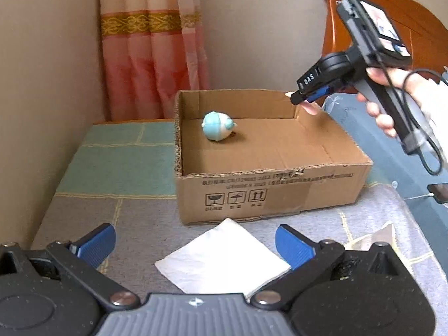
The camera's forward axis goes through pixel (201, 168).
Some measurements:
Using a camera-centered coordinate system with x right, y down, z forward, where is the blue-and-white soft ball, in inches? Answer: (1.3, -2.6, 14.9)
